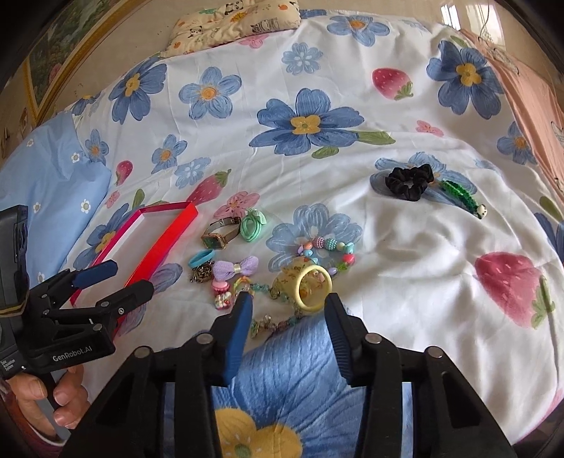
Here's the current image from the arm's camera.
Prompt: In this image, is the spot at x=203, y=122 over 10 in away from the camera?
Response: Yes.

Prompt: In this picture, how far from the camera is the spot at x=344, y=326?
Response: The spot at x=344, y=326 lies at roughly 0.085 m from the camera.

